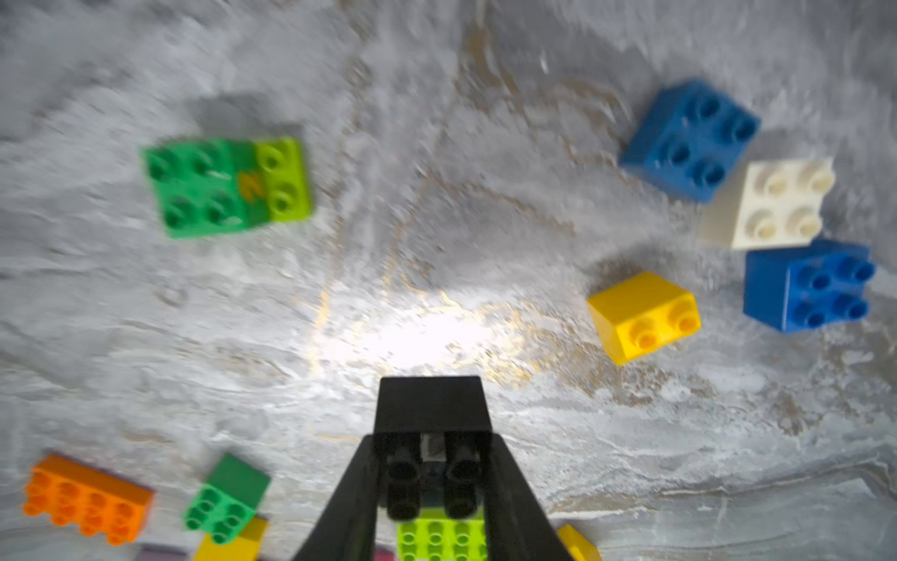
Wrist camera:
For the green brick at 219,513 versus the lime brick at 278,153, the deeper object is the green brick.
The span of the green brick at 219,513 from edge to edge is 1.2in.
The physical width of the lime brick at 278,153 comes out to 0.7in.
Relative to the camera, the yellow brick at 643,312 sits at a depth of 5.1in.
